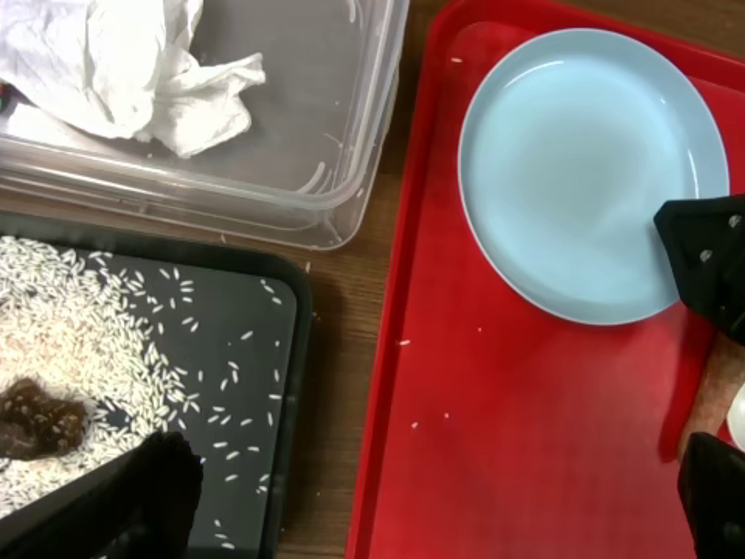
Drag the black tray located at x=224, y=269 horizontally toward the nearest side edge of the frame. Which of its sides is at the back, right or left? right
Laying a cloth over one half of the frame, left or right, which half leaves the bowl located at x=592, y=140 uncovered? left
Suppose the red tray located at x=530, y=404 and a cup placed at the exact middle of the image trade positions. Which way does the red tray located at x=530, y=404 travel, right or left? left
